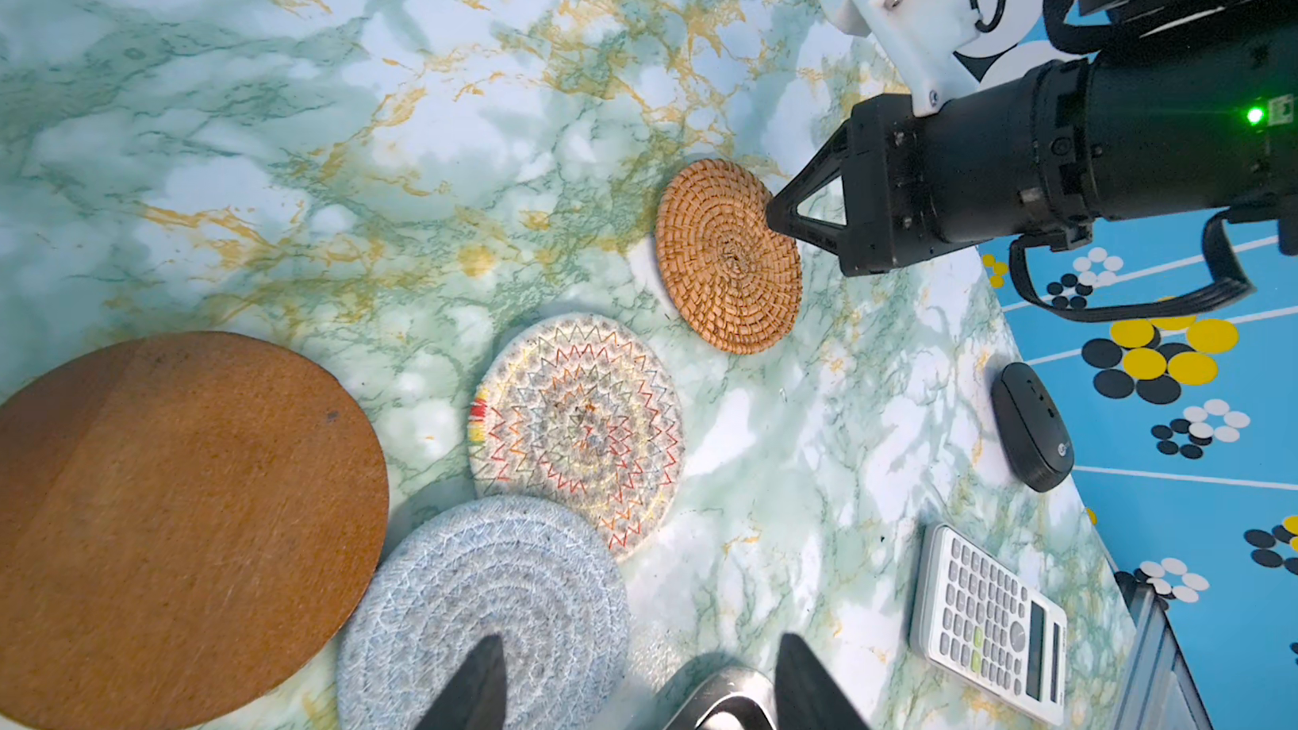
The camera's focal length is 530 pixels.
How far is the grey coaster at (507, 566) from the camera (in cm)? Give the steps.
Actual size ≈ 11.5 cm
Edges: (351, 620), (625, 664)
Size in the image = √((625 − 351)² + (664 − 620)²) = 278 px
Depth = focal length × actual size / size in the image = 530 × 11.5 / 278 = 21.9 cm
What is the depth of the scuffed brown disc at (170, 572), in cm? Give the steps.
Actual size ≈ 10.7 cm
Edges: (66, 364), (237, 707)
Size in the image = √((237 − 66)² + (707 − 364)²) = 383 px
Depth = focal length × actual size / size in the image = 530 × 10.7 / 383 = 14.8 cm
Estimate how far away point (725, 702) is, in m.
0.251
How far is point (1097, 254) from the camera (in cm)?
43.9
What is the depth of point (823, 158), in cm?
26.8
